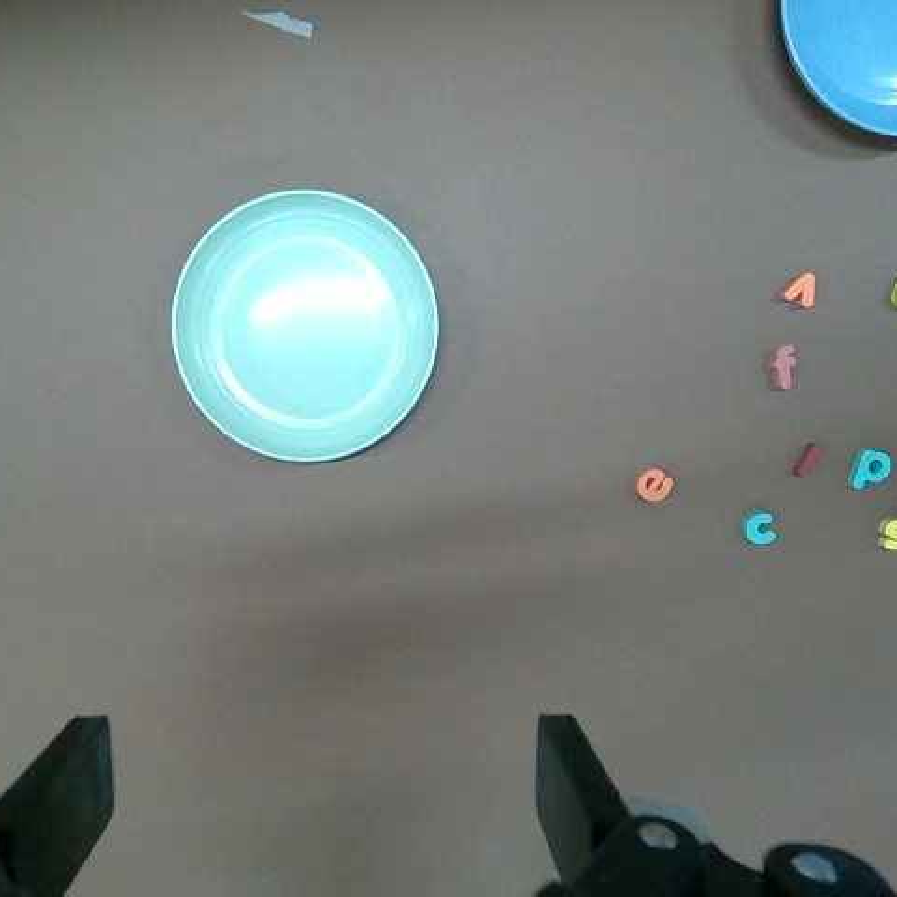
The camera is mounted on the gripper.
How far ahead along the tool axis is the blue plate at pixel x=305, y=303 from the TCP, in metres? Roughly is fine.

0.40 m.

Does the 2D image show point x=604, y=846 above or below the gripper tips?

Below.

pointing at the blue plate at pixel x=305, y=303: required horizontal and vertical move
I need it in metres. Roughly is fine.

0.04 m to the left, 0.14 m up.

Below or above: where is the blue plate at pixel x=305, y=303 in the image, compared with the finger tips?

Above.

